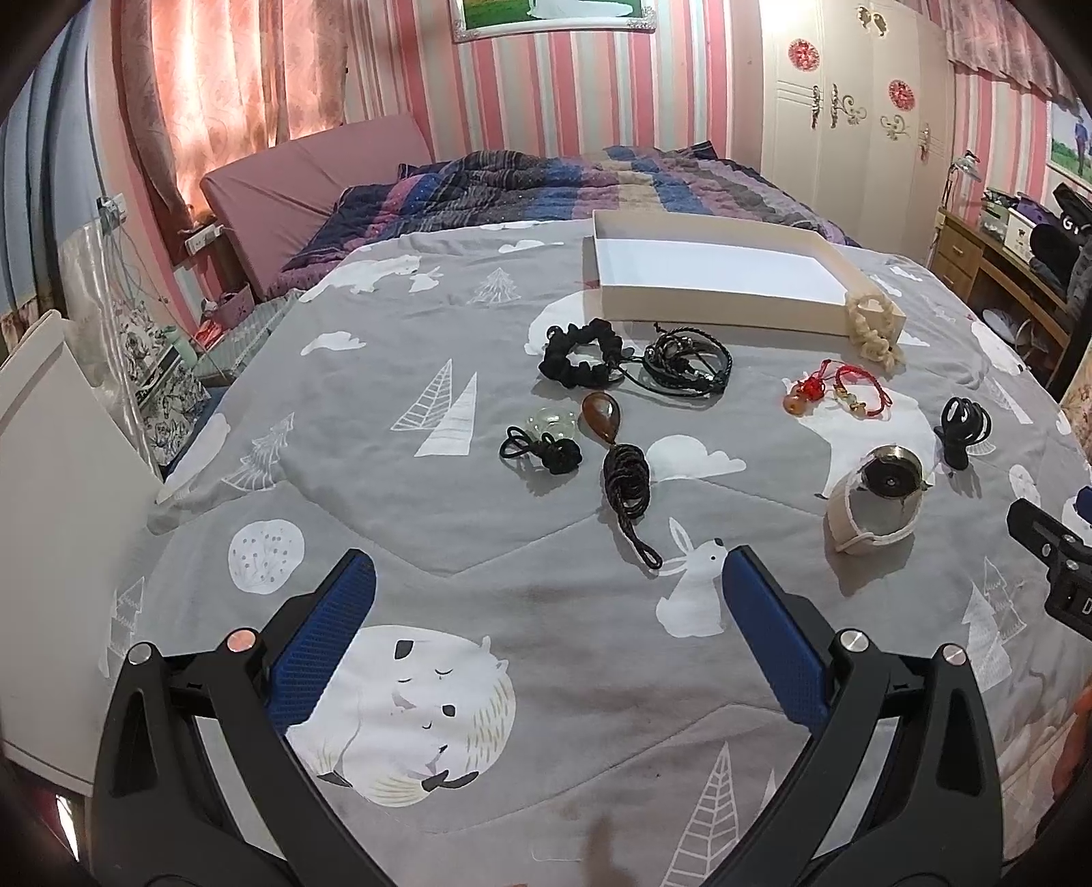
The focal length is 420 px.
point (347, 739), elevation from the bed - 0 cm.
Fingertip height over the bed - 7 cm.
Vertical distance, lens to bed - 19 cm.
